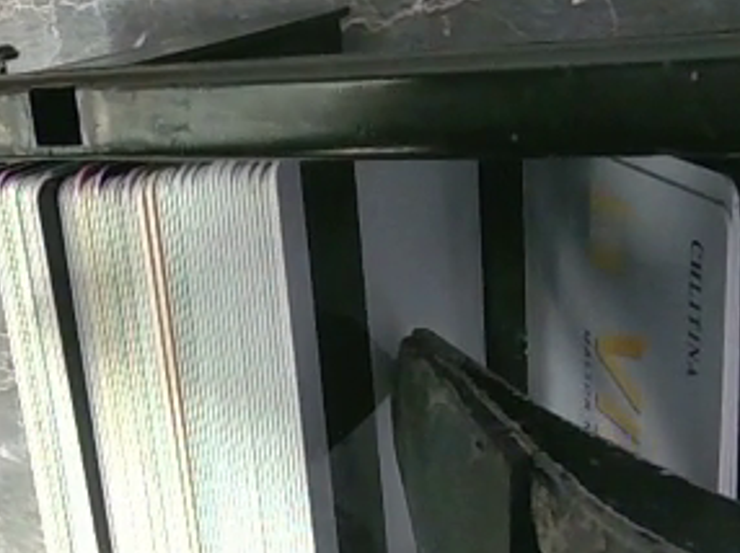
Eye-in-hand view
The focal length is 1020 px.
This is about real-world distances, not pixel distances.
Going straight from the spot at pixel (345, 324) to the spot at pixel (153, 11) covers 3in.
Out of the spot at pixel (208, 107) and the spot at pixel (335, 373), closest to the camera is the spot at pixel (208, 107).
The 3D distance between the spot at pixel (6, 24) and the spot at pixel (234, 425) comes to 4in.
